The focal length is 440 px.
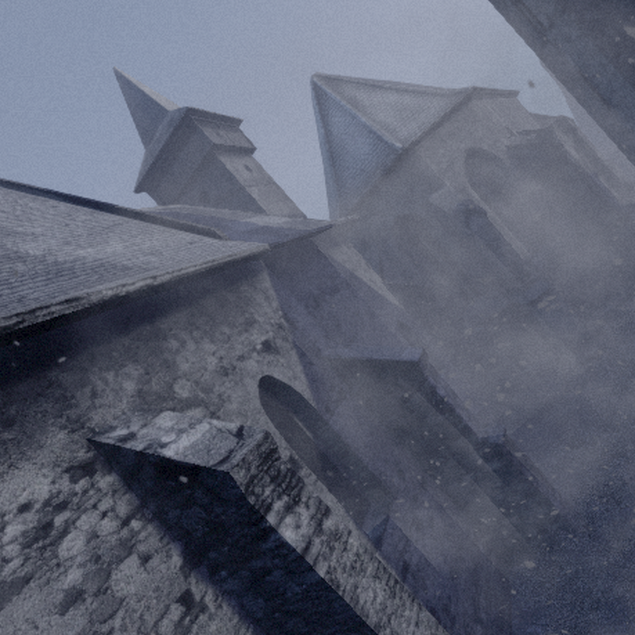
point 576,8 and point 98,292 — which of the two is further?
point 576,8

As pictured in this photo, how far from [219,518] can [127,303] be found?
295cm

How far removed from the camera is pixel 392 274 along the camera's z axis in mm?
14339

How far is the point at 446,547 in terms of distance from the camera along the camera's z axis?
6.72 m

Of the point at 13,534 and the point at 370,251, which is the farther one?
the point at 370,251

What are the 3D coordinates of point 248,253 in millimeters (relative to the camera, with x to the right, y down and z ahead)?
(-1171, -1038, 7428)

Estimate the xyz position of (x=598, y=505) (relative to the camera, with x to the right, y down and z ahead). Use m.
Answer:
(4.48, 3.03, 7.10)

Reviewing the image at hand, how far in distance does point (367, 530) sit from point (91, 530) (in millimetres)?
4055

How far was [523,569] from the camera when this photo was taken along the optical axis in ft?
22.5

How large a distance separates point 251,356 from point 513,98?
2013 centimetres

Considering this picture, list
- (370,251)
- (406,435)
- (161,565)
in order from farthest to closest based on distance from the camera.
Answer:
(370,251) > (406,435) > (161,565)

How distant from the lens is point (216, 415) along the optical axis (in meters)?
5.21

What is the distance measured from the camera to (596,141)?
198 ft

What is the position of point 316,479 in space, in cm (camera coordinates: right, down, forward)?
(-3, 214, 569)

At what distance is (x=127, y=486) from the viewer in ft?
12.8

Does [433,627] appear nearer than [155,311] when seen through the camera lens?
Yes

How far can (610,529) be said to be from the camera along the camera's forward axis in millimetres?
6528

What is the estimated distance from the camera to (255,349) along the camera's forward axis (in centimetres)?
658

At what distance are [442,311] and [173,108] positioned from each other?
1495cm

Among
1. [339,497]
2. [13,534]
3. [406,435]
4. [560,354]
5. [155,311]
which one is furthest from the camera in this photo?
[560,354]

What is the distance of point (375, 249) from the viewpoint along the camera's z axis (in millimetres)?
14470

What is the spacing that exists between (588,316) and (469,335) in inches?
129

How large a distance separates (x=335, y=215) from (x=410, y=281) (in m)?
3.67
